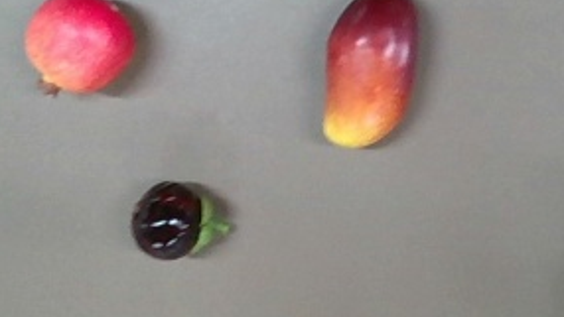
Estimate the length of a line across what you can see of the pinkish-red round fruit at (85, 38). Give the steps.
True size ≈ 7.9 cm
Edges: (32, 62), (128, 20)
Apparent size = √((128 - 32)² + (62 - 20)²) = 105 px
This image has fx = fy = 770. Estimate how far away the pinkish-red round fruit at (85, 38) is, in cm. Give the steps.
Depth = focal length × true size / apparent size = 770 × 7.9 / 105 = 57.9 cm
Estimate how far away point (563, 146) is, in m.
0.59
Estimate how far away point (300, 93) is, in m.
0.61
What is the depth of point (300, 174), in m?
0.62
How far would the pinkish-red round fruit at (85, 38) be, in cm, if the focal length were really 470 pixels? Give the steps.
Depth = focal length × true size / apparent size = 470 × 7.9 / 105 = 35.4 cm
